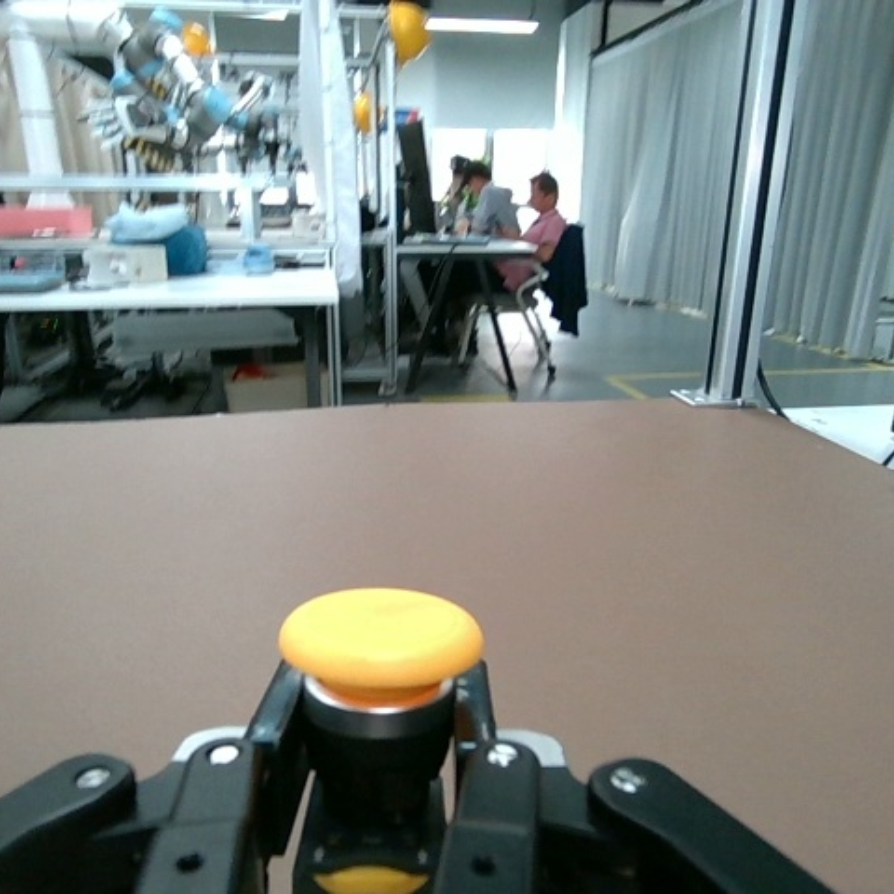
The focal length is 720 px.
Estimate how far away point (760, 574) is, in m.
0.389
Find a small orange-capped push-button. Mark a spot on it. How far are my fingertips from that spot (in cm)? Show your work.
Where the fingertips would meet: pixel (381, 728), depth ≈ 16.4 cm
Small orange-capped push-button: pixel (380, 647), depth ≈ 12.3 cm
Ahead = object depth - fingertip depth = 12.3 - 16.4 = -4.1 cm
Right of the fingertips ≈ 0.3 cm
Down from the fingertips ≈ -3.0 cm
Straight-line distance = sqrt(ahead^2 + right^2 + down^2) = sqrt((-4.1)^2 + 0.3^2 + (-3.0)^2) = 5.1 cm
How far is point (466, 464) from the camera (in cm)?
54.0
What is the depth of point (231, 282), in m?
1.932
